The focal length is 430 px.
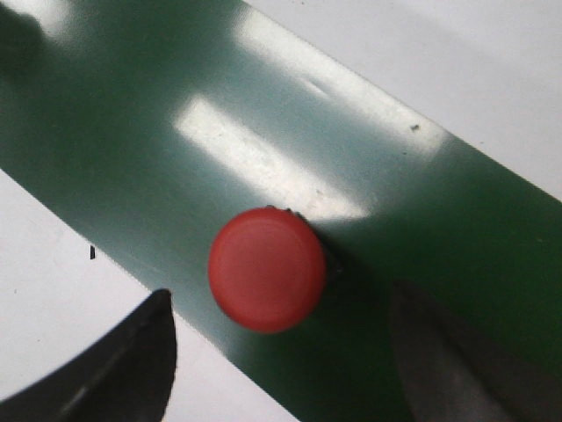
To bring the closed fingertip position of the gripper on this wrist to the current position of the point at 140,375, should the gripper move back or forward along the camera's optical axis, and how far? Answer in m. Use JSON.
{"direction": "back", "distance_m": 0.027}

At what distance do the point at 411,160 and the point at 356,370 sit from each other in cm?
10.0

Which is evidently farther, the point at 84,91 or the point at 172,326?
the point at 84,91

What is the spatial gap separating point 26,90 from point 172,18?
9.2cm

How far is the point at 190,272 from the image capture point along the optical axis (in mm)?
216

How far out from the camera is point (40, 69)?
24.3 centimetres

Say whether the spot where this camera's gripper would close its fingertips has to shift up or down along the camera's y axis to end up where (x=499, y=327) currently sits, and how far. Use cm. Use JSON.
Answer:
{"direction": "down", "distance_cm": 2.3}

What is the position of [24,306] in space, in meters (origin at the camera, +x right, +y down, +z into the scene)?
(-0.179, 0.074, 0.308)

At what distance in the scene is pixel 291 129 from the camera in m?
0.213

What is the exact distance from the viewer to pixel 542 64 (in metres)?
0.265

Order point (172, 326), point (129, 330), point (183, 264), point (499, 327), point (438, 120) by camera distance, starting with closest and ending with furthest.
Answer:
point (129, 330), point (172, 326), point (499, 327), point (183, 264), point (438, 120)

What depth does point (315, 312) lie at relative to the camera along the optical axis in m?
0.204

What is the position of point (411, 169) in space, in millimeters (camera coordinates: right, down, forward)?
(62, -15, 202)

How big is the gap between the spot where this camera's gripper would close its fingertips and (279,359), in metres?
0.098

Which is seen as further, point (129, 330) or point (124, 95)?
point (124, 95)

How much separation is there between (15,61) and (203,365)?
0.214 meters

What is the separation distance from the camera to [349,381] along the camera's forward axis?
7.80 inches

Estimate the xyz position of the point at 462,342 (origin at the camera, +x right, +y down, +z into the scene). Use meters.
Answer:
(0.035, 0.027, 0.083)

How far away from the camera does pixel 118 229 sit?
0.224m

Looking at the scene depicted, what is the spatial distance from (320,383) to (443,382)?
0.415 feet

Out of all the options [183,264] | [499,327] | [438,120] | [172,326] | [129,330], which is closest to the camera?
[129,330]

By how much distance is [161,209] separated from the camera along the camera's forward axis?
0.221 m

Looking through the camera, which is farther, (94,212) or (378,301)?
(94,212)

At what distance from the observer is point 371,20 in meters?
0.285

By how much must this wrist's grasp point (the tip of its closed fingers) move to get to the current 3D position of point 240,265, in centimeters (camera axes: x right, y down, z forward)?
(-1.5, -1.1, 2.4)

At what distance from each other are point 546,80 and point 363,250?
0.548 ft

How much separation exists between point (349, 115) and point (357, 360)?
0.114 metres
